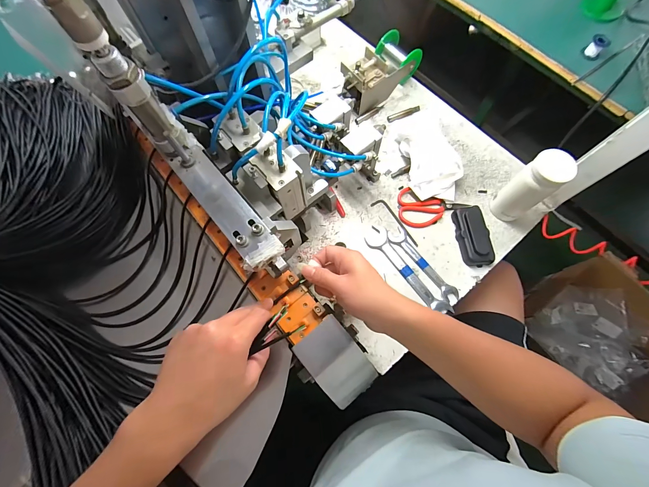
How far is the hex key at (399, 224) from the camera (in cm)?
53.2
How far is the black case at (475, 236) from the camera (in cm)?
50.8
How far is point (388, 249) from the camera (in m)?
0.501
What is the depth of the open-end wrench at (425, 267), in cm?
50.2
